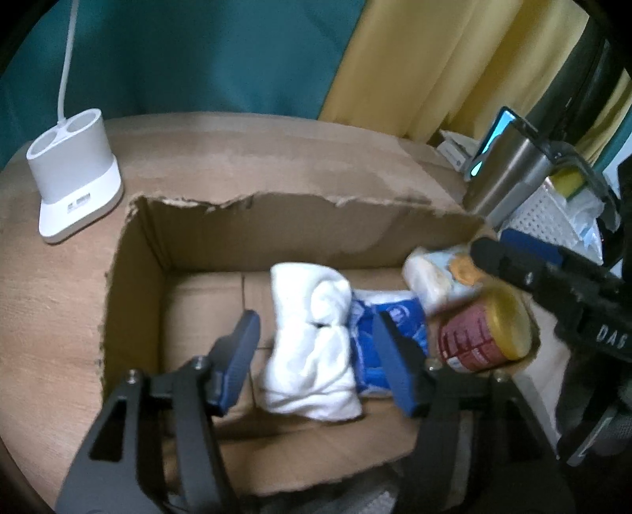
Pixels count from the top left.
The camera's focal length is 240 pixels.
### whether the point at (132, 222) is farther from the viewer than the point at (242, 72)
no

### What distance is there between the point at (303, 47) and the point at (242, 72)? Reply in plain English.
Close to 3.5in.

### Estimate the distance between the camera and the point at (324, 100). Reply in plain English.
It's roughly 12.4in from the lens.

